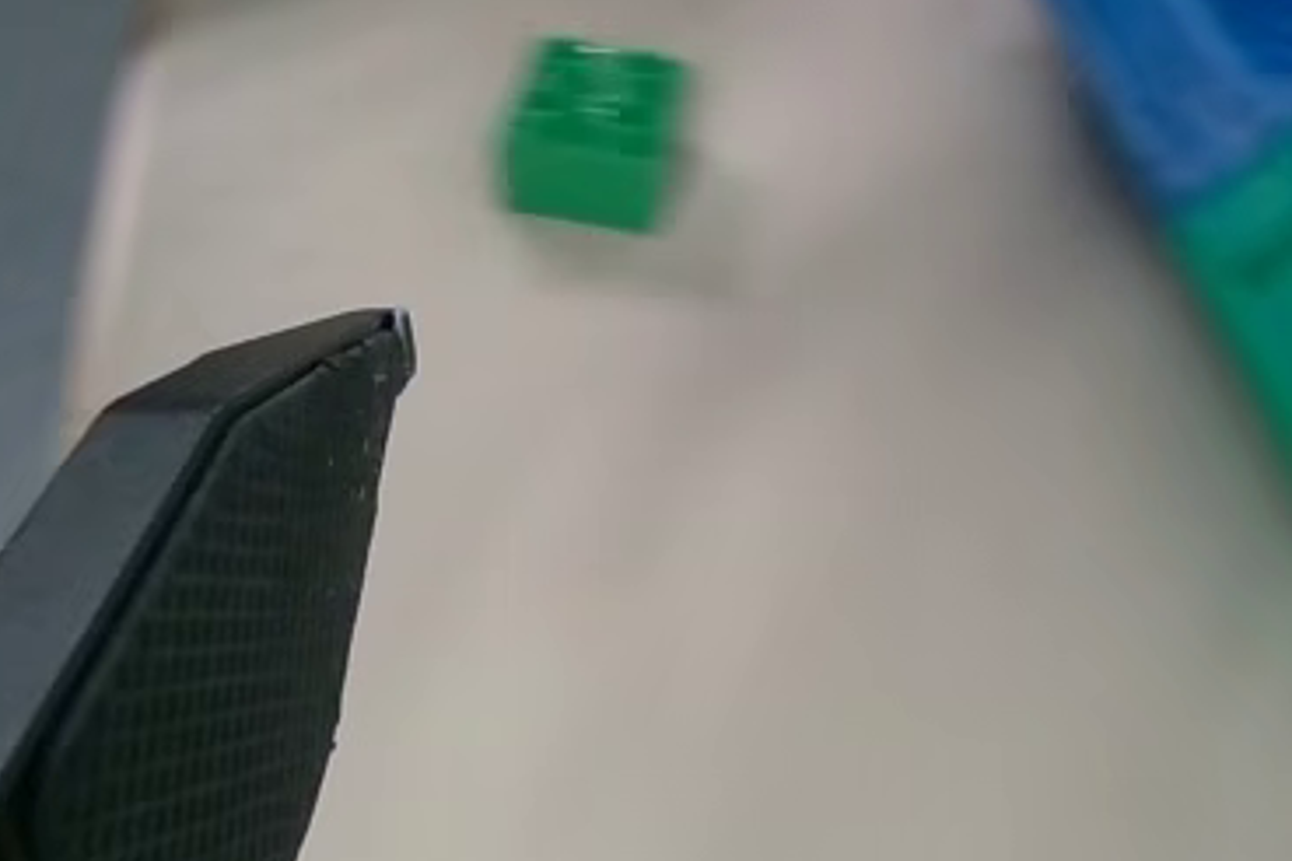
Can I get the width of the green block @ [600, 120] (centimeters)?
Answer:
3.2 centimeters.
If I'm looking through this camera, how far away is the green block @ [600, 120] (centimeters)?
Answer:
25.4 centimeters.
